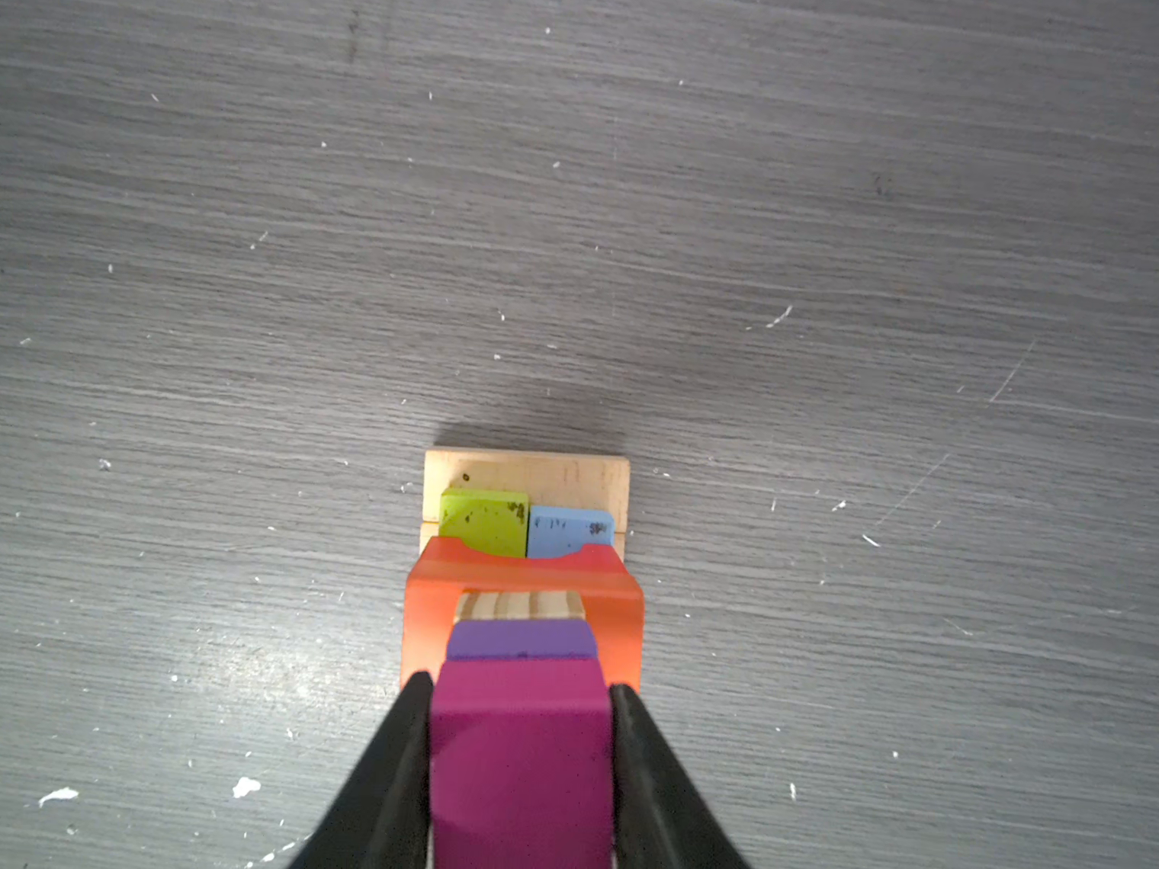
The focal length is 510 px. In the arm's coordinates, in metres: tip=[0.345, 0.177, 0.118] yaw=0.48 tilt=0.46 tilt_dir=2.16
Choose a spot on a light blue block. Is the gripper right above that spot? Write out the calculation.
Light blue block: at (567, 532)
Where the gripper would land: (522, 706)
Error right in the image ~ 0.011 m
Error up in the image ~ 0.013 m
Image right, in the arm's axes = (cos(yaw), sin(yaw)) = (cos(0.48), sin(0.48)) = (0.887, 0.462)
Image up, in the arm's axes = (-sin(yaw), cos(yaw)) = (-0.462, 0.887)
Move = error right * image right + error up * image up = 0.011 * (0.887, 0.462) + 0.013 * (-0.462, 0.887) = (0.004, 0.017) m
Target = tip + move = (0.345, 0.177) + (0.004, 0.017) = (0.349, 0.194) m
Distance to move = sqrt(0.004**2 + 0.017**2) = 0.017 m
Lined up (within 0.02 m)? 0.017 < 0.02, so yes
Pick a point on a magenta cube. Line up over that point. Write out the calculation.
Magenta cube: at (519, 763)
Where the gripper would land: (522, 706)
Error right in the image ~ 0.000 m
Error up in the image ~ 0.003 m
Image right, in the arm's axes = (cos(yaw), sin(yaw)) = (cos(0.48), sin(0.48)) = (0.887, 0.462)
Image up, in the arm's axes = (-sin(yaw), cos(yaw)) = (-0.462, 0.887)
Move = error right * image right + error up * image up = 0.000 * (0.887, 0.462) + 0.003 * (-0.462, 0.887) = (-0.001, 0.003) m
Target = tip + move = (0.345, 0.177) + (-0.001, 0.003) = (0.344, 0.180) m
Distance to move = sqrt((-0.001)**2 + 0.003**2) = 0.003 m
Lined up before moving (within 0.02 m)? 0.003 < 0.02, so yes
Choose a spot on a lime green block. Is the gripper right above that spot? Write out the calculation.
Lime green block: at (485, 521)
Where the gripper would land: (522, 706)
Error right in the image ~ -0.016 m
Error up in the image ~ 0.017 m
Image right, in the arm's axes = (cos(yaw), sin(yaw)) = (cos(0.48), sin(0.48)) = (0.887, 0.462)
Image up, in the arm's axes = (-sin(yaw), cos(yaw)) = (-0.462, 0.887)
Move = error right * image right + error up * image up = -0.016 * (0.887, 0.462) + 0.017 * (-0.462, 0.887) = (-0.022, 0.008) m
Target = tip + move = (0.345, 0.177) + (-0.022, 0.008) = (0.323, 0.185) m
Distance to move = sqrt((-0.022)**2 + 0.008**2) = 0.023 m
Lined up (within 0.02 m)? 0.023 >= 0.02, so no
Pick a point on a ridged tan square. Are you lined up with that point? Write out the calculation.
Ridged tan square: at (519, 604)
Where the gripper would land: (522, 706)
Error right in the image ~ -0.001 m
Error up in the image ~ 0.011 m
Image right, in the arm's axes = (cos(yaw), sin(yaw)) = (cos(0.48), sin(0.48)) = (0.887, 0.462)
Image up, in the arm's axes = (-sin(yaw), cos(yaw)) = (-0.462, 0.887)
Move = error right * image right + error up * image up = -0.001 * (0.887, 0.462) + 0.011 * (-0.462, 0.887) = (-0.006, 0.009) m
Target = tip + move = (0.345, 0.177) + (-0.006, 0.009) = (0.339, 0.186) m
Distance to move = sqrt((-0.006)**2 + 0.009**2) = 0.011 m
Lined up (within 0.02 m)? 0.011 < 0.02, so yes
